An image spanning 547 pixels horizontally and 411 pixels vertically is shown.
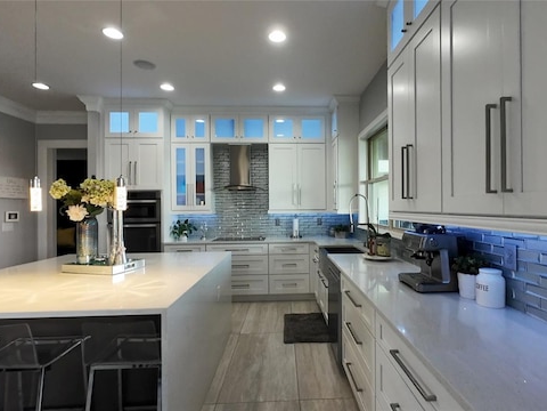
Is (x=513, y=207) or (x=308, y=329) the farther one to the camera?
(x=308, y=329)

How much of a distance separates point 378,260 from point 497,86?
5.82ft

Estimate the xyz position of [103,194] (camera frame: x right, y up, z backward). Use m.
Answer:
(-1.20, 0.08, -2.27)

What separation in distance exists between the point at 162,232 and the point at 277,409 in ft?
9.71

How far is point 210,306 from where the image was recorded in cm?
236

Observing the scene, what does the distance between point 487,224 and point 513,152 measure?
0.88 ft

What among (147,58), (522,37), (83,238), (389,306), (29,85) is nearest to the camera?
(522,37)

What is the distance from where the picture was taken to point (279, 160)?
4.57 m

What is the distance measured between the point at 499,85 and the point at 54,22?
3.15m

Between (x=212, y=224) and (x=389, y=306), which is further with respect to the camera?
(x=212, y=224)

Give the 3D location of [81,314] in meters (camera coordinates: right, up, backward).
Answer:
(-0.87, -0.49, -1.46)

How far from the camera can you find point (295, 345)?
3.05 metres

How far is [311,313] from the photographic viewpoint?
153 inches

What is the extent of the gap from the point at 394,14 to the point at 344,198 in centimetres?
245

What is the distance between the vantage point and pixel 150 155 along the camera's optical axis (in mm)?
4405

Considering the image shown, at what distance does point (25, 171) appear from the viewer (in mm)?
4939

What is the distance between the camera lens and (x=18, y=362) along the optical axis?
169 cm

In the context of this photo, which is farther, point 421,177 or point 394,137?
point 394,137

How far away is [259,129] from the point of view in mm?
4617

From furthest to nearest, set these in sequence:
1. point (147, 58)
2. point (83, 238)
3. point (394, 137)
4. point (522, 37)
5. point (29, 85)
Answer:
point (29, 85) → point (147, 58) → point (83, 238) → point (394, 137) → point (522, 37)

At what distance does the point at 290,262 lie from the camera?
4.39 metres

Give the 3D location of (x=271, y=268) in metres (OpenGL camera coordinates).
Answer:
(-0.01, -0.90, -4.39)

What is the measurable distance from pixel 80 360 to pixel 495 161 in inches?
98.3
